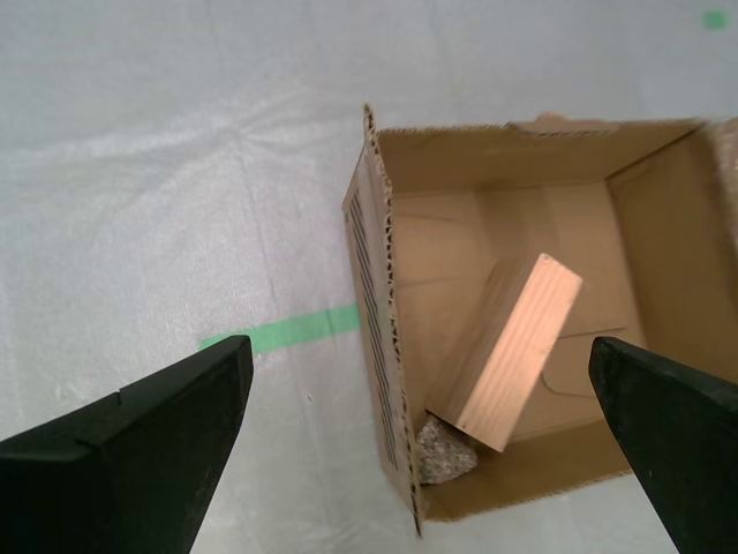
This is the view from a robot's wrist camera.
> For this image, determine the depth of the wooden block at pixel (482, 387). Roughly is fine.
27 centimetres.
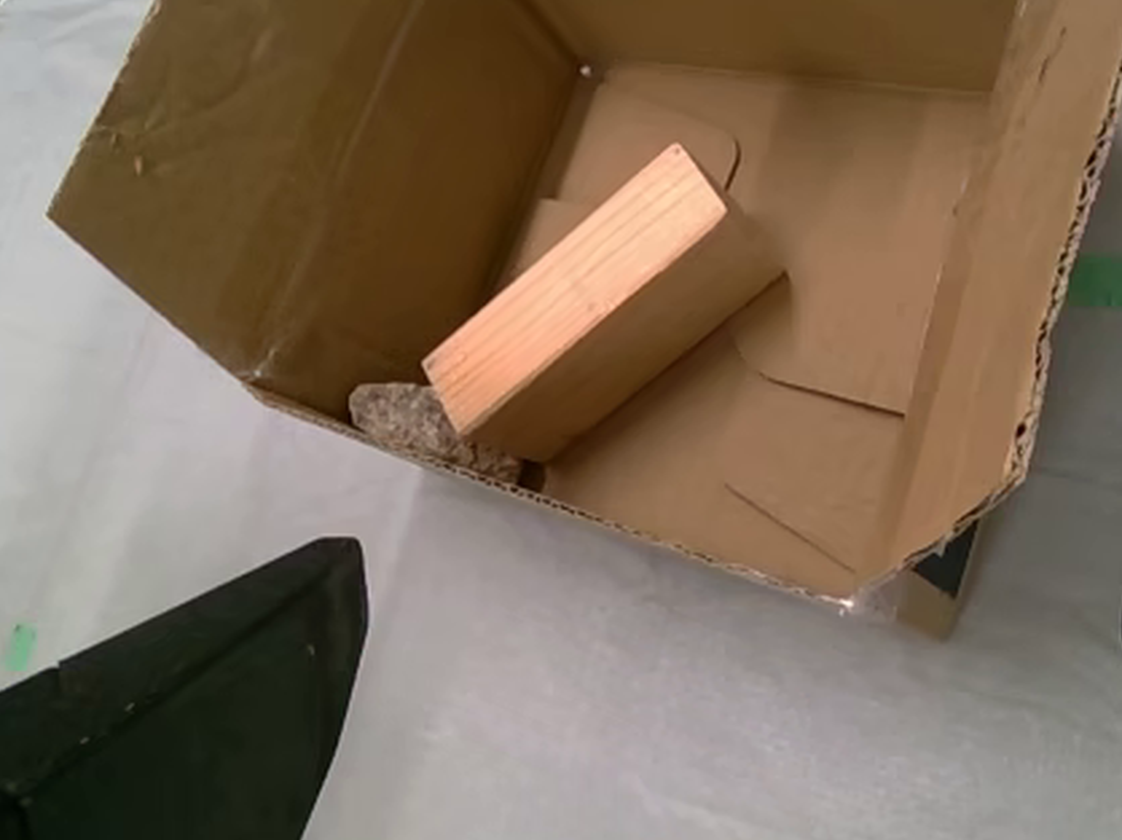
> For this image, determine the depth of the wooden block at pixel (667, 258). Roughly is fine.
35 centimetres.
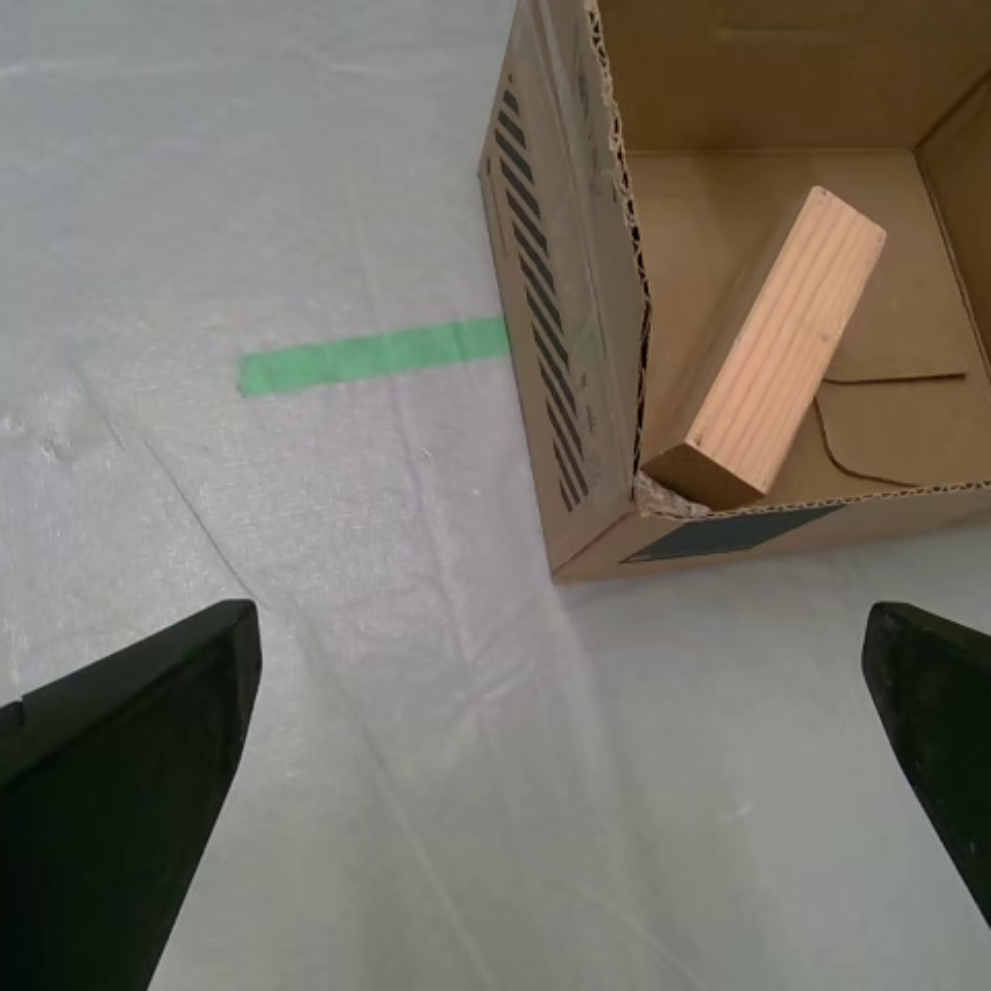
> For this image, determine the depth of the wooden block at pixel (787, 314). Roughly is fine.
30 centimetres.
